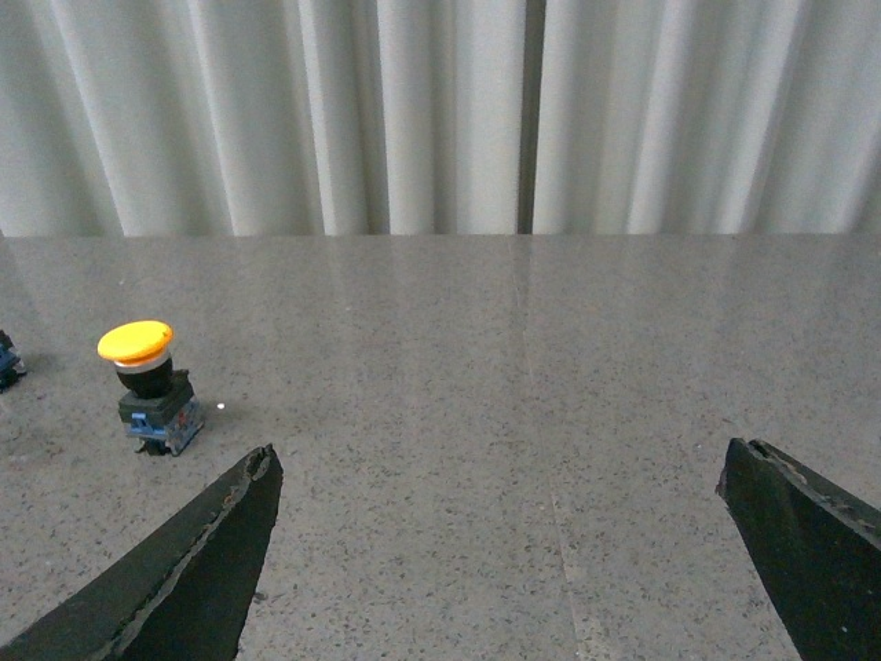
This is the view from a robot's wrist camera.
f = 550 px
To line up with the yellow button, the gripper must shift left.
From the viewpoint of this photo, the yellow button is 30.0 cm away.
